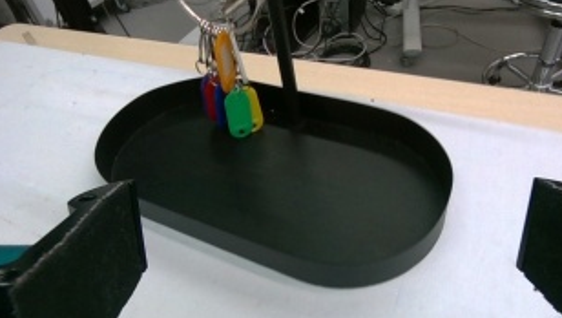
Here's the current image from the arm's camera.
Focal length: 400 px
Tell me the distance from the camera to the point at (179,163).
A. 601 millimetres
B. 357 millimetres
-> B. 357 millimetres
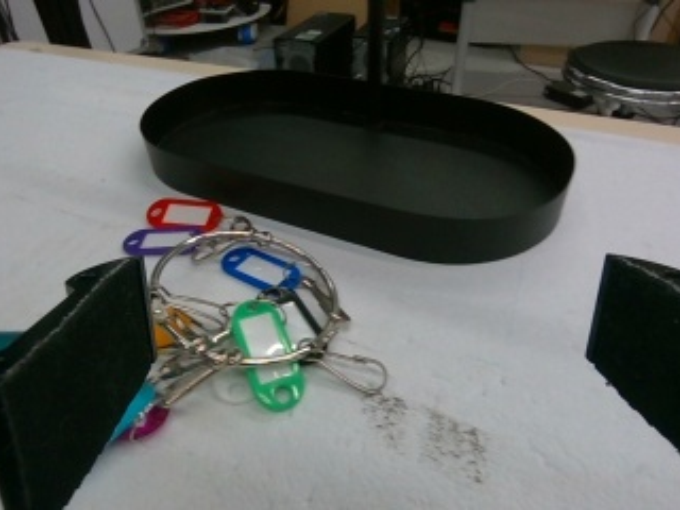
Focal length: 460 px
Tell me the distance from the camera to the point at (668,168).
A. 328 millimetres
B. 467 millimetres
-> A. 328 millimetres
